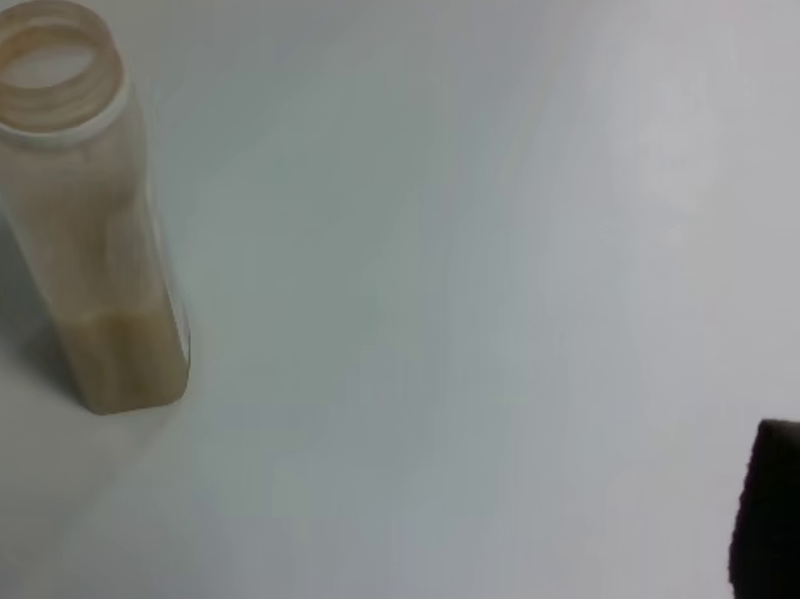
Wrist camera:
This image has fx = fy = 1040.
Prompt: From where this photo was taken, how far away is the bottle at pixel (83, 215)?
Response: Looks like 28.5 centimetres.

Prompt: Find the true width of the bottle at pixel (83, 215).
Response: Around 4.0 centimetres, I'd say.

